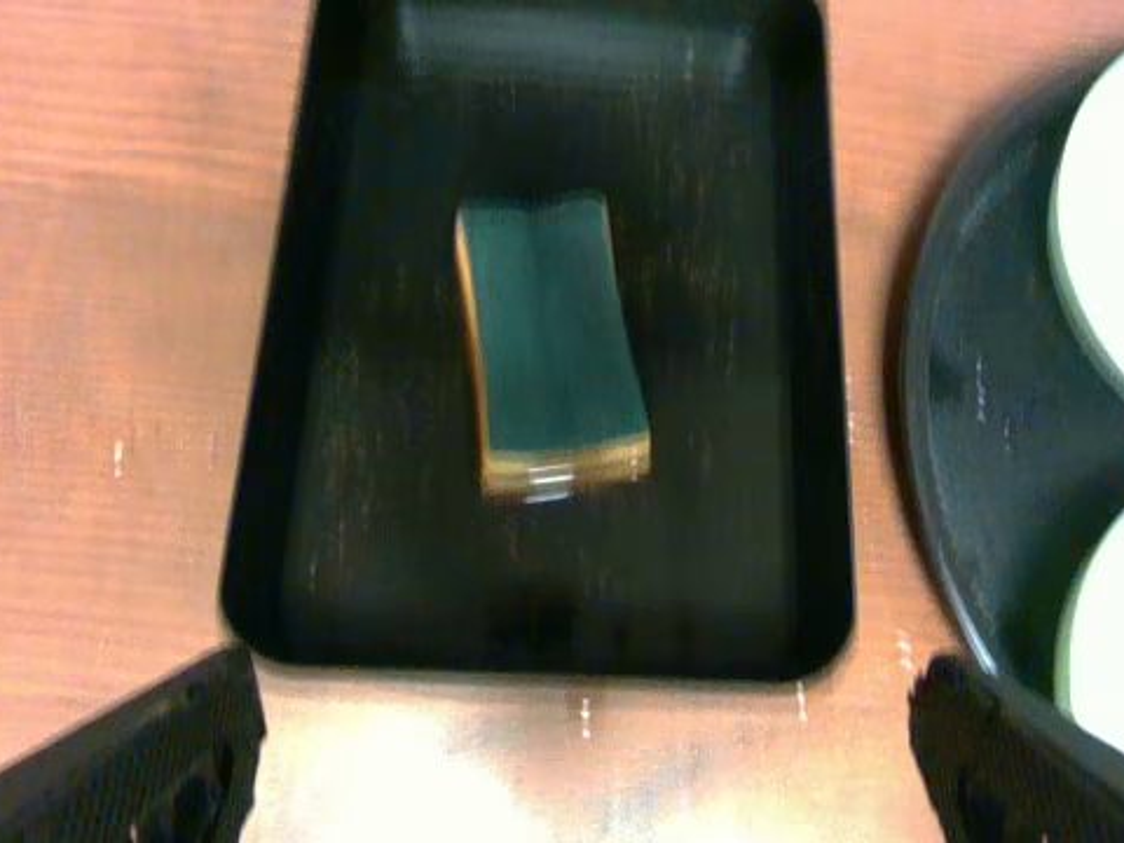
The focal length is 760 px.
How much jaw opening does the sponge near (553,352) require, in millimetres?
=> Looks like 52 mm.
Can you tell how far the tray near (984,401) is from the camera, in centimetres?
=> Roughly 29.0 cm from the viewpoint.
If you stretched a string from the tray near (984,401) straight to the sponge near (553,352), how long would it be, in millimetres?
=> Best guess: 167 mm.
